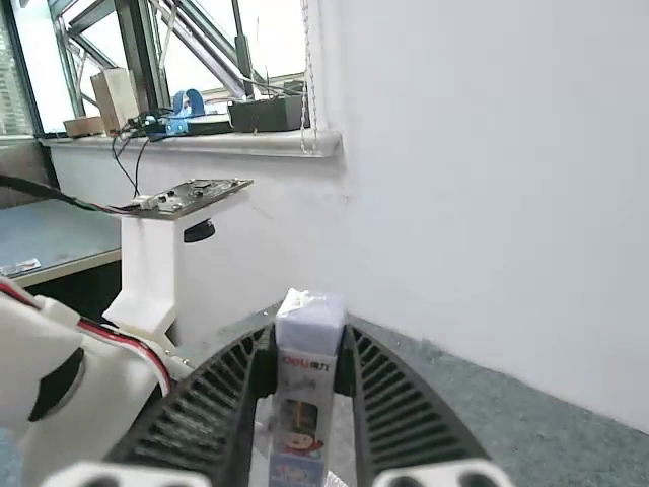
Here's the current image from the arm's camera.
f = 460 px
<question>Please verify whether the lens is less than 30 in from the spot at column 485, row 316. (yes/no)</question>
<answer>Yes</answer>
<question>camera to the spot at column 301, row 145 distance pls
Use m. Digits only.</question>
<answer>0.611</answer>
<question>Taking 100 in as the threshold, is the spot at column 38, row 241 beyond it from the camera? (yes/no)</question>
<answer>No</answer>
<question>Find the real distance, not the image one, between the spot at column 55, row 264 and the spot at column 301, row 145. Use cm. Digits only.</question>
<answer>65.7</answer>
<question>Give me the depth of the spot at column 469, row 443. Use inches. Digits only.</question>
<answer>3.3</answer>
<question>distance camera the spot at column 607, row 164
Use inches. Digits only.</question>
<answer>15.3</answer>
